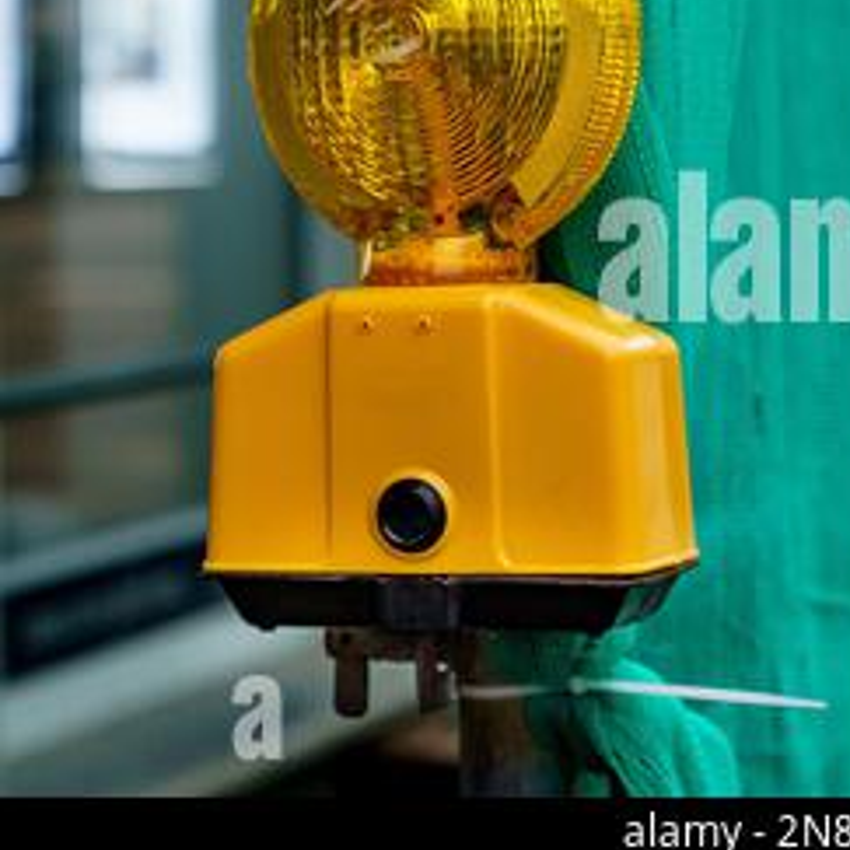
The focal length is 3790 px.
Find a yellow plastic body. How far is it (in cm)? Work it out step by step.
Pixel: (452, 425)
Edge pixels: (215, 435), (683, 438)
Size in pixels = √((683 − 215)² + (438 − 435)²) = 468 px
Actual size ≈ 18.8 cm
Depth = focal length × actual size / size in pixels = 3790 × 18.8 / 468 = 152.2 cm
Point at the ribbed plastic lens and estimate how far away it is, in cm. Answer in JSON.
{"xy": [445, 29], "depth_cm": 154.2}
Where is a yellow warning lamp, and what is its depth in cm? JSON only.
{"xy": [445, 215], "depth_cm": 155.9}
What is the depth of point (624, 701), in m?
1.69
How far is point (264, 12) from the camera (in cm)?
157.7
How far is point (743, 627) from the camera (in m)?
1.75
